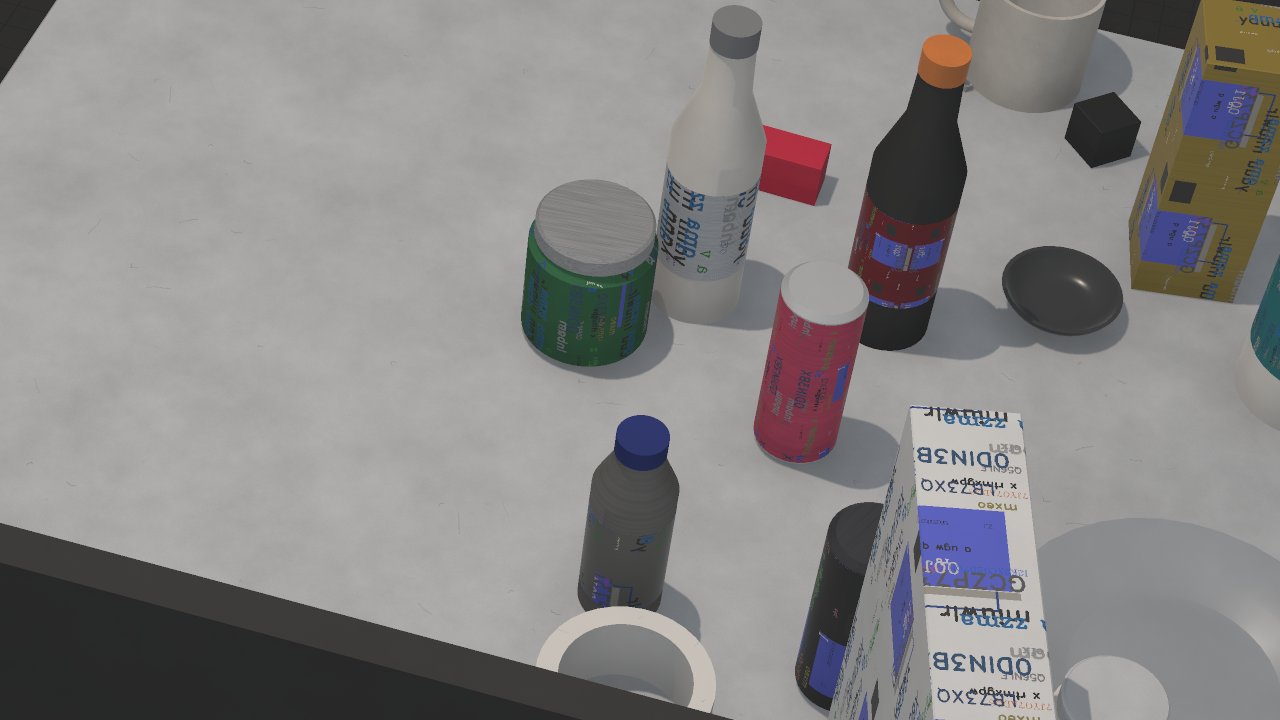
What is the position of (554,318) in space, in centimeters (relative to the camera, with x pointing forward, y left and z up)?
(161.8, 5.4, 2.6)

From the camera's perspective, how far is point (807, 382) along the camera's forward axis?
1.552 m

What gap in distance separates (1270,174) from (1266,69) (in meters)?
0.087

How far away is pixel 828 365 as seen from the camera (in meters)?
1.542

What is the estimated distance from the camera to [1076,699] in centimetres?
132.1

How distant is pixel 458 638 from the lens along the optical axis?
1.493m

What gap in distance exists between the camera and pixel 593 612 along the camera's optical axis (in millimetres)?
1456

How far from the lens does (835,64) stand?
188.1 cm

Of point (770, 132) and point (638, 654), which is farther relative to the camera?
point (770, 132)

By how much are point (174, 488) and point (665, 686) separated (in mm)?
323

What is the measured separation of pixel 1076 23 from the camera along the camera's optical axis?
1.809 metres

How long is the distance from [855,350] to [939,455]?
336mm

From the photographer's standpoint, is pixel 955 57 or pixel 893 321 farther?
pixel 893 321

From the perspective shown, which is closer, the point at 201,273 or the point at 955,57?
the point at 955,57

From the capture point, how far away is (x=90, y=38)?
1820 millimetres

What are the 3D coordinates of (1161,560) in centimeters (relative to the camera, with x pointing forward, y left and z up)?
(157.2, -31.9, -12.2)

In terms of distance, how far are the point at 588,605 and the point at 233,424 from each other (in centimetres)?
25.6

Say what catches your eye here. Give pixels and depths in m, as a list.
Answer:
- bottle [913, 201]: 1.589 m
